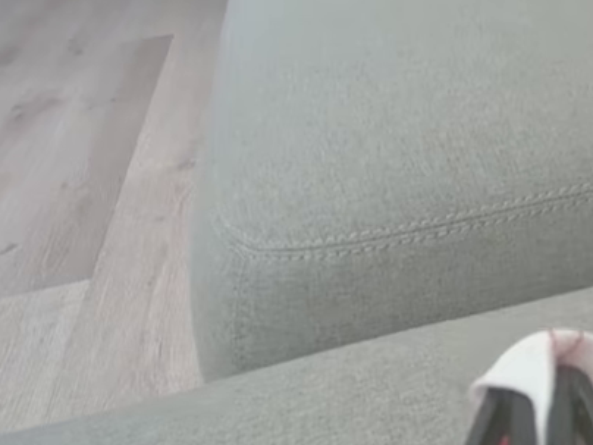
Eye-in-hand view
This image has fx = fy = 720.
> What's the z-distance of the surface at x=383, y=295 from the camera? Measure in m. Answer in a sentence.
The camera is separated from the surface at x=383, y=295 by 0.378 m.
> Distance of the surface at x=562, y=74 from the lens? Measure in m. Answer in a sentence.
The surface at x=562, y=74 has a depth from the camera of 0.436 m.
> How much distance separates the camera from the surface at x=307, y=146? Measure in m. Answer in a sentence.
The surface at x=307, y=146 lies at roughly 0.449 m from the camera.
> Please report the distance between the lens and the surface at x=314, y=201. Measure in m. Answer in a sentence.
From the viewpoint of this photo, the surface at x=314, y=201 is 0.407 m away.
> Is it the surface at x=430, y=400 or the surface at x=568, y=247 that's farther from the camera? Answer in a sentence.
As for the surface at x=430, y=400 and the surface at x=568, y=247, the farther away is the surface at x=568, y=247.
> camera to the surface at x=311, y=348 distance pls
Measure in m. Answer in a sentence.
In this image, the depth of the surface at x=311, y=348 is roughly 0.387 m.
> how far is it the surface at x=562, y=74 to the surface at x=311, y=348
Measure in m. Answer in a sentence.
The direct distance between the surface at x=562, y=74 and the surface at x=311, y=348 works out to 0.228 m.
